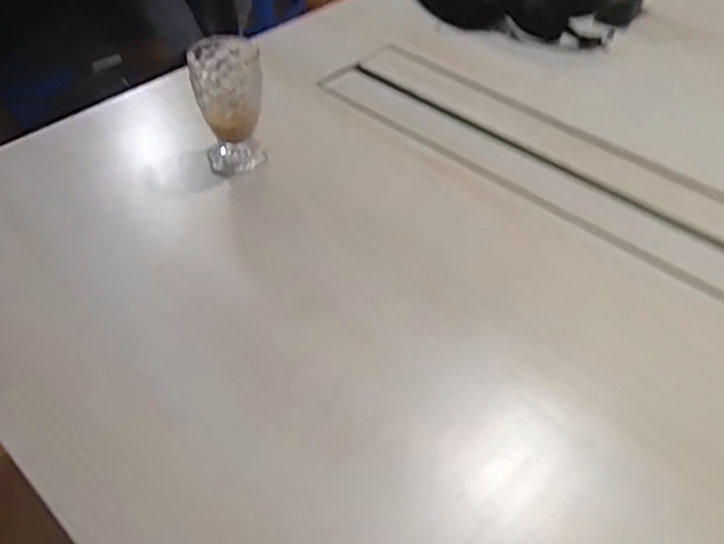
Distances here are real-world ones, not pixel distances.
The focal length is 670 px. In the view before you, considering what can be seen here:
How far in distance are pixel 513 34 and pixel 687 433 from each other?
605 millimetres

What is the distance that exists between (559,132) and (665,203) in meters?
0.148

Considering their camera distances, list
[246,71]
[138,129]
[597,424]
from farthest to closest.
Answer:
1. [138,129]
2. [246,71]
3. [597,424]

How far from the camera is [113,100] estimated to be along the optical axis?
0.829m

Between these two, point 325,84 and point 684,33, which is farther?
point 684,33

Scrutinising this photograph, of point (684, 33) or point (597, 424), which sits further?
point (684, 33)

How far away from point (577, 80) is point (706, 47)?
10.28 inches

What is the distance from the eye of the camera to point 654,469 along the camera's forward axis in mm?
592

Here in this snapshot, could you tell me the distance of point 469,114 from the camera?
2.703ft

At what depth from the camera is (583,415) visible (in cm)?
60.7

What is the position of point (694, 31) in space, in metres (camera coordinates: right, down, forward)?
(0.501, -0.362, 1.010)

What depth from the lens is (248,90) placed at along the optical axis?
2.264ft

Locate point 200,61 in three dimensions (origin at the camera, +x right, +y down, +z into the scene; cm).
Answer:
(-15.9, -20.7, 66.1)

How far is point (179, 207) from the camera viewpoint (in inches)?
28.05

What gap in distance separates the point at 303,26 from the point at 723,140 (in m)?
0.602

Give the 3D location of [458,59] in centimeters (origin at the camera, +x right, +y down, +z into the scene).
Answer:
(13.8, -30.4, 96.0)

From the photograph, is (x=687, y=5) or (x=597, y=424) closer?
(x=597, y=424)

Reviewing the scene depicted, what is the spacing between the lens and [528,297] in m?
0.633

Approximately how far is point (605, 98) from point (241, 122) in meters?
0.487

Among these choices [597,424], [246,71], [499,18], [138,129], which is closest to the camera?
[597,424]

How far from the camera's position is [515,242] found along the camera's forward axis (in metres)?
0.661

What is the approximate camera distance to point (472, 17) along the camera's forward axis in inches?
37.62

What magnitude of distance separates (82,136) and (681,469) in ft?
2.429
